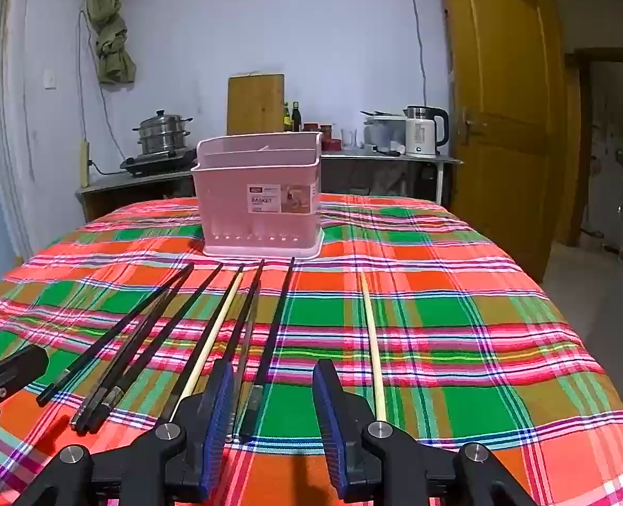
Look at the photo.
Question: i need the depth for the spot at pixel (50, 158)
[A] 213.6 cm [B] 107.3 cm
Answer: [B]

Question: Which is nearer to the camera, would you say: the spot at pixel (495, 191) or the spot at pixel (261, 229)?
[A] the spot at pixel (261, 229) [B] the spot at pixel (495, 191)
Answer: [A]

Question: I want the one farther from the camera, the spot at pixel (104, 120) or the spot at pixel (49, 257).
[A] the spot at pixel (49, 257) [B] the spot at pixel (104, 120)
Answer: [B]

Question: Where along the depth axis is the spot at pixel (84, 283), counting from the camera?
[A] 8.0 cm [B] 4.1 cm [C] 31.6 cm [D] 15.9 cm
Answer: [C]

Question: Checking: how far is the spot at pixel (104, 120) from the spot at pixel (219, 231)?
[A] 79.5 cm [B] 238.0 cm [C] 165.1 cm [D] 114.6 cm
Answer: [C]

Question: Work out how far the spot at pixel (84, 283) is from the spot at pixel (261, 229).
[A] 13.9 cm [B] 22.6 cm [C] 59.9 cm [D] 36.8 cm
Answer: [B]

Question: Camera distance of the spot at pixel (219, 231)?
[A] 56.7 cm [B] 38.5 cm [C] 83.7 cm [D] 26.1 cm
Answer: [B]

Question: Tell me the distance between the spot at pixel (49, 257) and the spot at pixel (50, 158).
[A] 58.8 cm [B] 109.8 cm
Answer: [B]

